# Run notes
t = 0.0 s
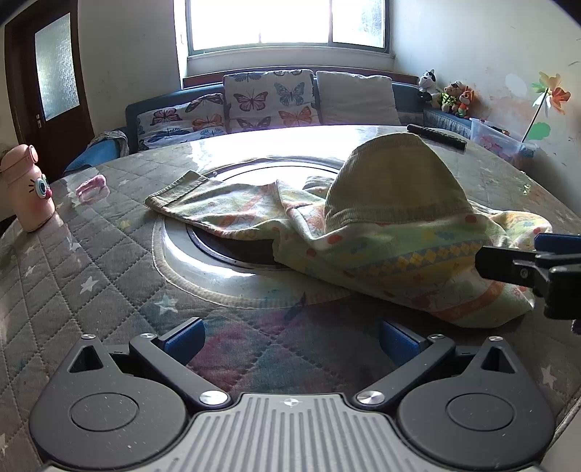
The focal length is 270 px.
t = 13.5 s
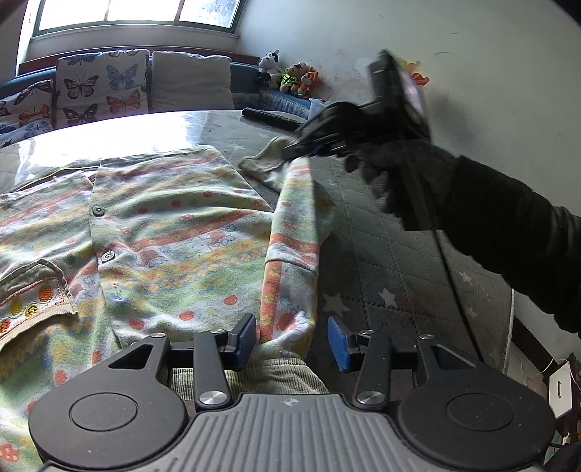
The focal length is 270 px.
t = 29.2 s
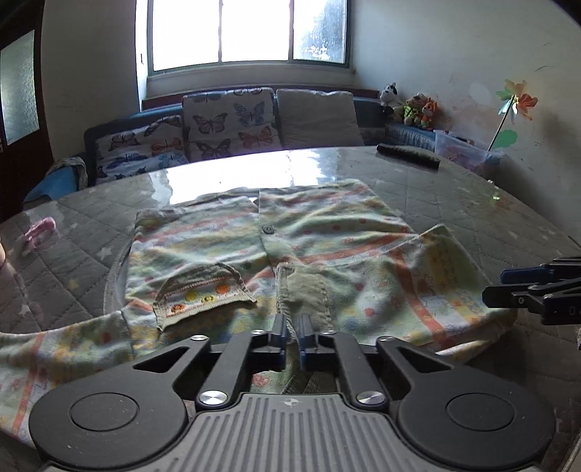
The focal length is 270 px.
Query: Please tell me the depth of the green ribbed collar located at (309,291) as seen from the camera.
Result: Close to 20.2cm.
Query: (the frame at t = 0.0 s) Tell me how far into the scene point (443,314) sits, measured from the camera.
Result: Roughly 16.4cm.
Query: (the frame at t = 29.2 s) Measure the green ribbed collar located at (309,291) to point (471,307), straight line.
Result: That's roughly 14.2cm.
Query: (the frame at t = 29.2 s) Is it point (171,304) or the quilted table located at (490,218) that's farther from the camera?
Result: It's the quilted table located at (490,218).
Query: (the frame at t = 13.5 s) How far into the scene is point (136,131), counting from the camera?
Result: The depth is 35.0cm.
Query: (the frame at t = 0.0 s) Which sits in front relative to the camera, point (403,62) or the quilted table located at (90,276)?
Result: The quilted table located at (90,276).
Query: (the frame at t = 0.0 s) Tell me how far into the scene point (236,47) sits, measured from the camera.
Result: It's 190.4cm away.
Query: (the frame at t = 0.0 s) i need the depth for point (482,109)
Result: It's 135.4cm away.
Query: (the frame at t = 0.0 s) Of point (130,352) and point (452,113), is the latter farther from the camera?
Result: Yes
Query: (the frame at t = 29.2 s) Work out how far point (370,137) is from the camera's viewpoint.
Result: Approximately 189.5cm.
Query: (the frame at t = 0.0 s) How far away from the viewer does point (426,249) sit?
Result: 16.1cm.
